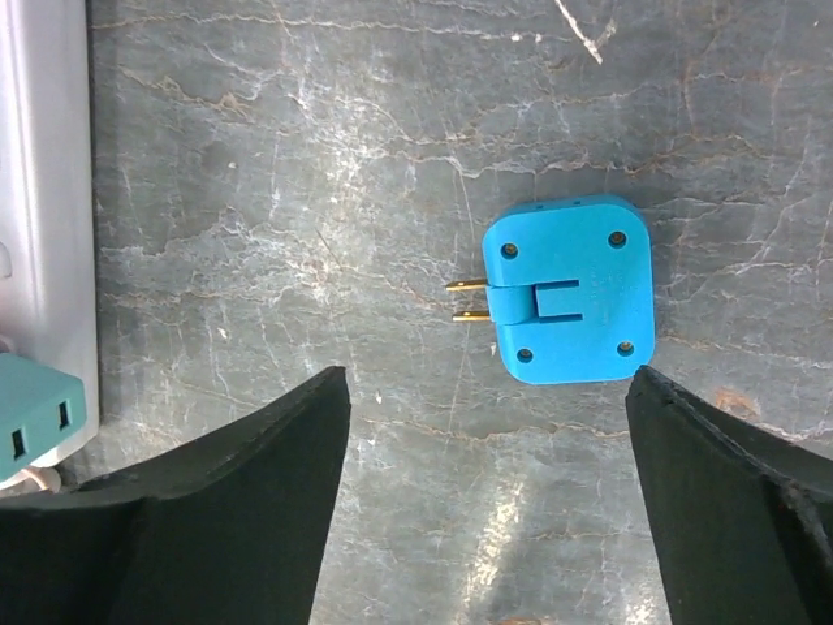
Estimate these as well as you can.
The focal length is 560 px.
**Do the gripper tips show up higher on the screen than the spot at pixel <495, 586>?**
yes

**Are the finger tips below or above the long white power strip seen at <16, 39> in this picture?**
below

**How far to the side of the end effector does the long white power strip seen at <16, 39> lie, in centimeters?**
14.9 to the left

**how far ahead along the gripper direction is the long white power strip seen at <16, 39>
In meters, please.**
0.096

